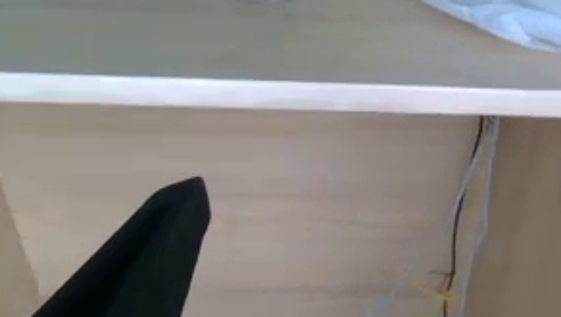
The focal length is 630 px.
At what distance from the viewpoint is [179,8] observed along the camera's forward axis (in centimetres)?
46.4

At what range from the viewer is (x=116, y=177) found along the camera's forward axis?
0.947 meters

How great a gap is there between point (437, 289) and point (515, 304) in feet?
0.810

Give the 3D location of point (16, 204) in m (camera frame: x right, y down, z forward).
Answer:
(-0.367, 0.071, 0.982)

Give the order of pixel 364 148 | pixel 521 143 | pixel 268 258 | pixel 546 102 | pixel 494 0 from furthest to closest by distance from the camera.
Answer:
pixel 268 258 > pixel 364 148 > pixel 521 143 > pixel 494 0 > pixel 546 102

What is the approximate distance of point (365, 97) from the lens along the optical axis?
360mm

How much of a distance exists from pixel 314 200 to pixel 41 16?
552 millimetres

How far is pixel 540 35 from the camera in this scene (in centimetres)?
39.6

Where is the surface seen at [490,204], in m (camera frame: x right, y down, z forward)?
(0.302, 0.065, 0.858)

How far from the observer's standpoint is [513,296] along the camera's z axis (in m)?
0.760

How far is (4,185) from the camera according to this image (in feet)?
3.176

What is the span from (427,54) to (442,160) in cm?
50.7

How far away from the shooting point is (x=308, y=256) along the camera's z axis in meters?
1.002

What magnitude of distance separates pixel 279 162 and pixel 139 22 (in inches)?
19.11

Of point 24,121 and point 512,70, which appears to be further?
point 24,121

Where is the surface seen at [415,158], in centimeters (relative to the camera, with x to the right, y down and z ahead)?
(19.5, 0.0, 88.0)

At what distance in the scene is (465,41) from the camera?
41.2cm

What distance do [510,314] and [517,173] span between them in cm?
18.9

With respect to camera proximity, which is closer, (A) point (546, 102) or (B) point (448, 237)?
(A) point (546, 102)

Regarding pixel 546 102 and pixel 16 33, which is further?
pixel 16 33

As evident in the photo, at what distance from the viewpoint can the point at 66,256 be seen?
1.041 m

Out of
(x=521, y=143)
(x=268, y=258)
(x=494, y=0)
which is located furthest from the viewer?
(x=268, y=258)

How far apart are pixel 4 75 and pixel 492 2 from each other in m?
0.297
